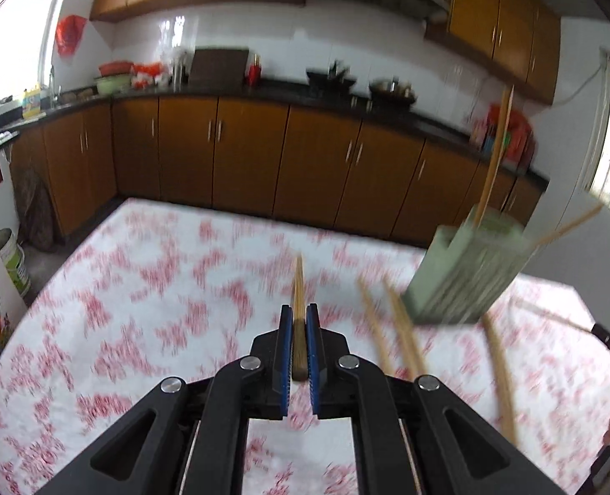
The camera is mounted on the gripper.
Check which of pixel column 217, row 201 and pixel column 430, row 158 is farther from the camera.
pixel column 217, row 201
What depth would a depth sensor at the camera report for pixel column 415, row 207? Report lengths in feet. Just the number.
5
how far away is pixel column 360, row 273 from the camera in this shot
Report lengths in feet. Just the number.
1
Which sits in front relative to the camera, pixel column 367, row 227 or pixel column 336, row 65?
pixel column 336, row 65
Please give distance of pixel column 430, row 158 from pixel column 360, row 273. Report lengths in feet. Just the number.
4
